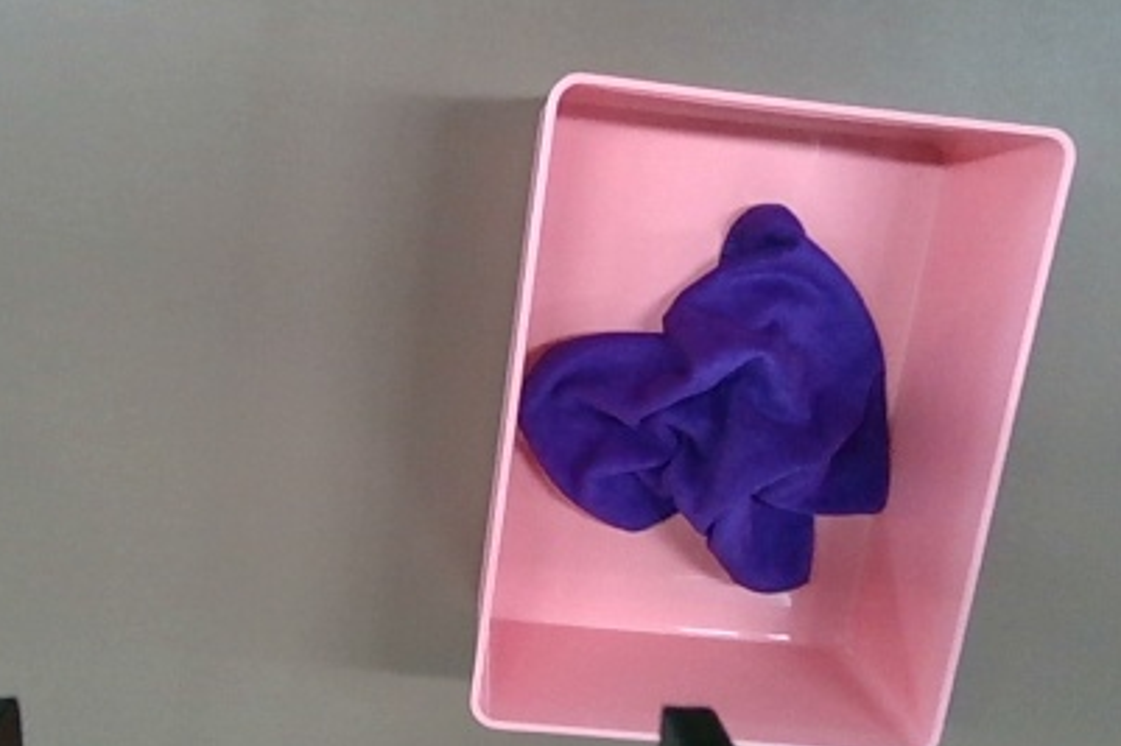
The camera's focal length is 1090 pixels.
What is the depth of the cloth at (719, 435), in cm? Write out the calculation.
Real span ~ 18.2 cm
Edge pixels: (598, 519), (877, 327)
Span in pixels = sqrt((877 - 598)**2 + (519 - 327)**2) = 339 px
Depth = focal length * real span / span in pixels = 1090 * 18.2 / 339 = 58.5 cm
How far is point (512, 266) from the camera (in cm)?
58.3
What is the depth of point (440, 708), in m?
0.640
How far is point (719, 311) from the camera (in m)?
0.575
